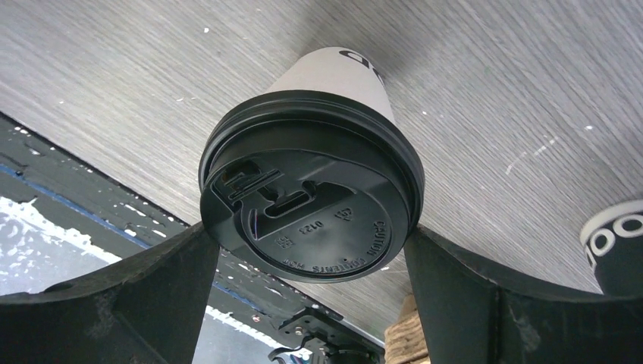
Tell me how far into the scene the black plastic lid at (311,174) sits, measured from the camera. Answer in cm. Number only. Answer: 10.5
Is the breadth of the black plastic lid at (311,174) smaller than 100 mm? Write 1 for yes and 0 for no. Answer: 1
